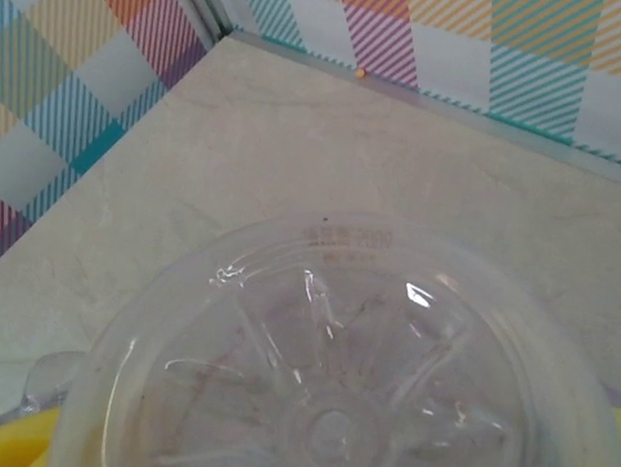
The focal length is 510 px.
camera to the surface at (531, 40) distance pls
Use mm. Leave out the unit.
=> 418
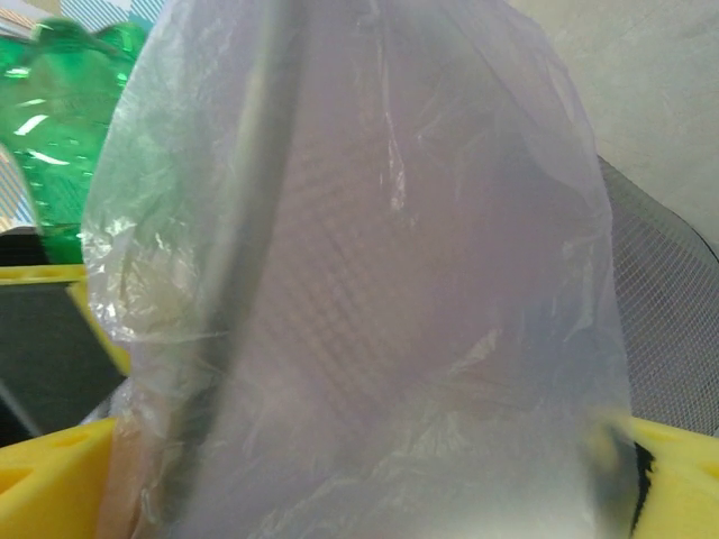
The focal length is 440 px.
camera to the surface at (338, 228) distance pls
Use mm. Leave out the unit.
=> 74
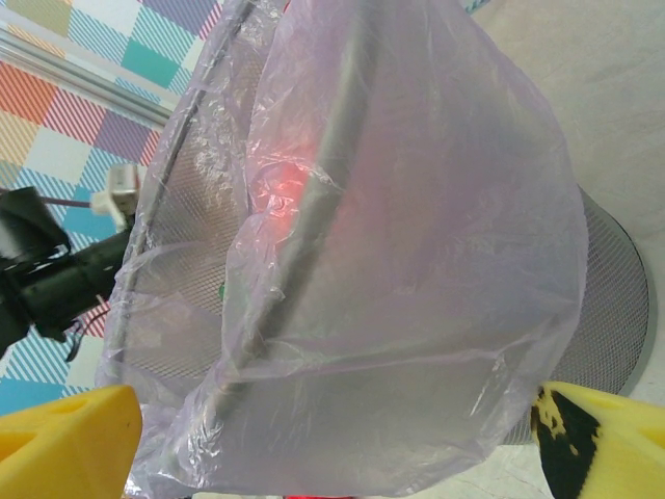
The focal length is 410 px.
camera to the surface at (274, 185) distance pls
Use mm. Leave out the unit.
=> 92
